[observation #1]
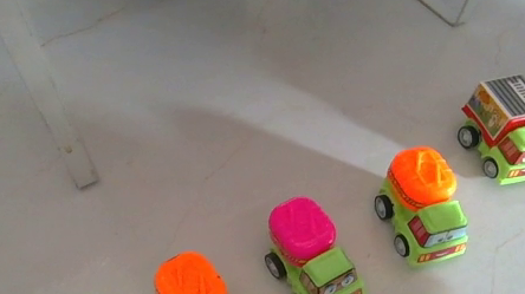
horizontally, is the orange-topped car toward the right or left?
right

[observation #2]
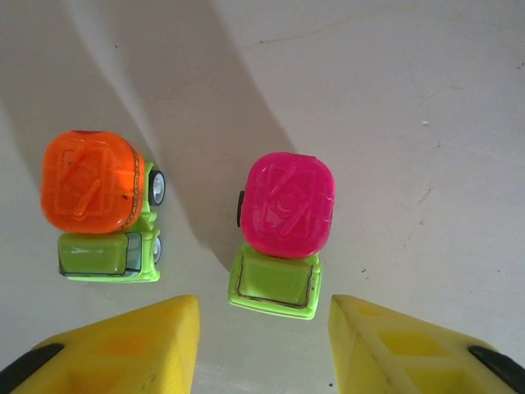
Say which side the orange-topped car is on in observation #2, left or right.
left

